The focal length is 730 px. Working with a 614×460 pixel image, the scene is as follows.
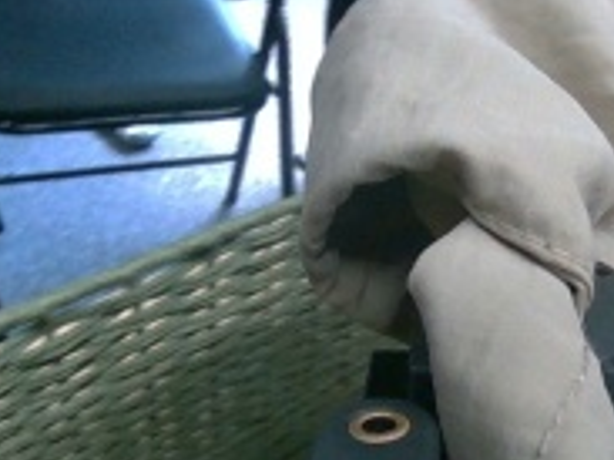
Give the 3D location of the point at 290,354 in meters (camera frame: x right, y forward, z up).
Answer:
(-0.007, 0.328, -0.055)

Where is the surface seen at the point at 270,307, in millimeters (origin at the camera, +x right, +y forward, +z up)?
(-14, 304, -32)

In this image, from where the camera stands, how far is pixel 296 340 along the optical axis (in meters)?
0.33

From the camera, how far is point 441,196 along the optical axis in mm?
97

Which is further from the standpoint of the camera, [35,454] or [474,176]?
[35,454]

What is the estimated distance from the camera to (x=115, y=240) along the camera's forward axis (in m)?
1.43

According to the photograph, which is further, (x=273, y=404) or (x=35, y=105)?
(x=35, y=105)

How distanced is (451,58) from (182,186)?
4.924 feet

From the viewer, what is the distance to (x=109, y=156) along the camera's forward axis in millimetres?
1632

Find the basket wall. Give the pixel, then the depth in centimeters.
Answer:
(35,424), 25.4 centimeters

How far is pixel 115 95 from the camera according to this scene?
967 millimetres

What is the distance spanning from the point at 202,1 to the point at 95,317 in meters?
1.03

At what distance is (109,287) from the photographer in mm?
249

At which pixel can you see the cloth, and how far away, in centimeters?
(521, 391), 7.2 centimeters

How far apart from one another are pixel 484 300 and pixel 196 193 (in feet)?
4.94

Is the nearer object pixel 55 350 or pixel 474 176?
pixel 474 176

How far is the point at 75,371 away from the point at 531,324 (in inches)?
8.20

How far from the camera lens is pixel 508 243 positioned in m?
0.09

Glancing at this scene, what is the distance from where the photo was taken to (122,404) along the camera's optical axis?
0.28 m
